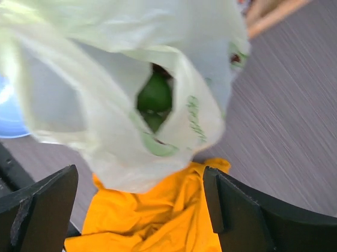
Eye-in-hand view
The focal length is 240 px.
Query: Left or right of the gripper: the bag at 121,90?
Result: Left.
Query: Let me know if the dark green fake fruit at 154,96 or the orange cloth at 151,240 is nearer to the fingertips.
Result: The dark green fake fruit.
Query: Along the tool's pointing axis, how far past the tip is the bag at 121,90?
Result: 0.055 metres.
